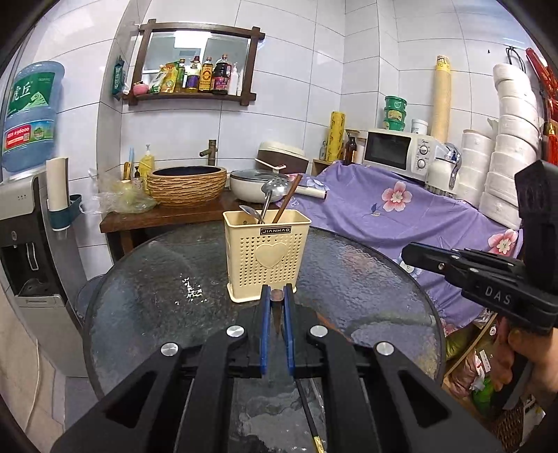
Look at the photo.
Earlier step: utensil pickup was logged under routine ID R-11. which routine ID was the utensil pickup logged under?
Routine R-11
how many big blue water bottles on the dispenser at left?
There is one big blue water bottle on the dispenser.
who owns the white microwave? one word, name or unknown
Unknown
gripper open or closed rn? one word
Closed
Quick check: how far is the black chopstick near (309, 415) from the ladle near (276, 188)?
37.7 centimetres
